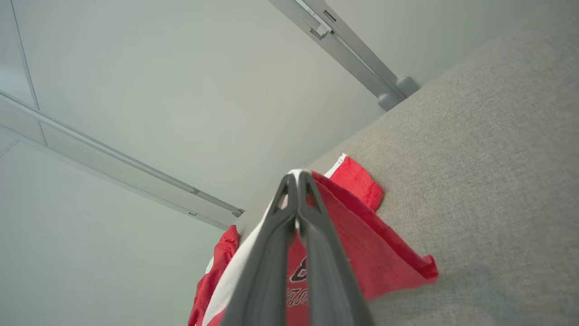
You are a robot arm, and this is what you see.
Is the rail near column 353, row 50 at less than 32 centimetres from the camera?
nope

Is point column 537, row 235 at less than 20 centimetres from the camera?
yep

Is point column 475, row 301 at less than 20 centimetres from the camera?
yep

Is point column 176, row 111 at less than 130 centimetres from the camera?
yep

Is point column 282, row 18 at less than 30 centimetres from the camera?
nope

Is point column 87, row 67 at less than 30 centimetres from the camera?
nope

